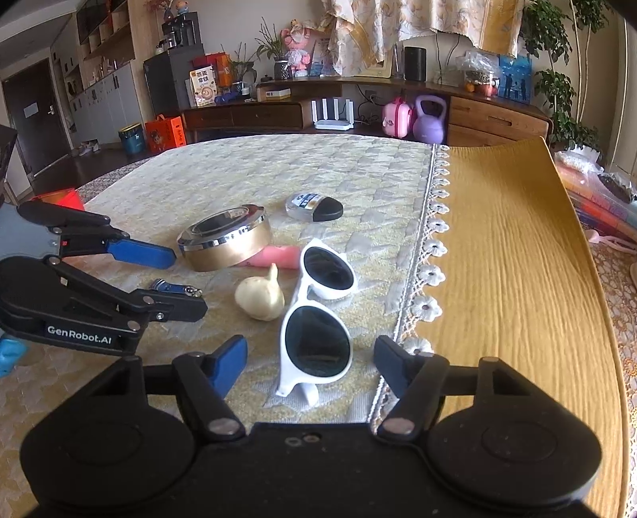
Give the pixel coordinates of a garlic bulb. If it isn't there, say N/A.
<261, 297>
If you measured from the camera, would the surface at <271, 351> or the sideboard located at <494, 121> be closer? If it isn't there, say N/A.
the surface at <271, 351>
